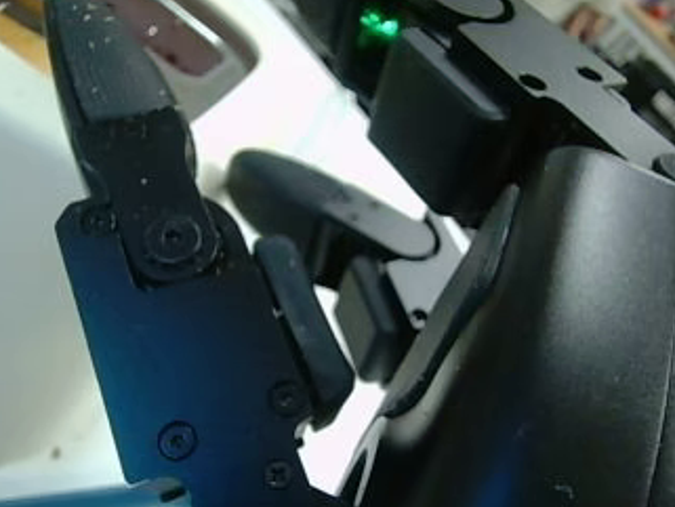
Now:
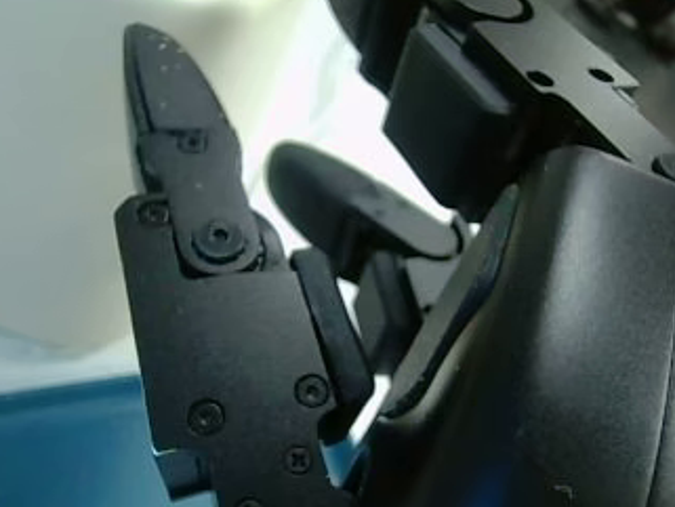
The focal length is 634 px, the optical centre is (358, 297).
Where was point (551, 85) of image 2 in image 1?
on the gripper
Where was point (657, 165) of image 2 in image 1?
on the gripper
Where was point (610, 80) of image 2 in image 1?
on the gripper
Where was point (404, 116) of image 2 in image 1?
on the gripper
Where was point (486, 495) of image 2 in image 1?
on the gripper
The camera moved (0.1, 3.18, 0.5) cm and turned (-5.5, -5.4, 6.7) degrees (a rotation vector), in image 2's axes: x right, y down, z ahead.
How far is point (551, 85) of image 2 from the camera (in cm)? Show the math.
Match in image 1: it moves with the camera, so can't triangulate
Depth by eye ~ 9.4 cm
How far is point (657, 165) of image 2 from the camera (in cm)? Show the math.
Match in image 1: it moves with the camera, so can't triangulate
Depth by eye ~ 8.7 cm
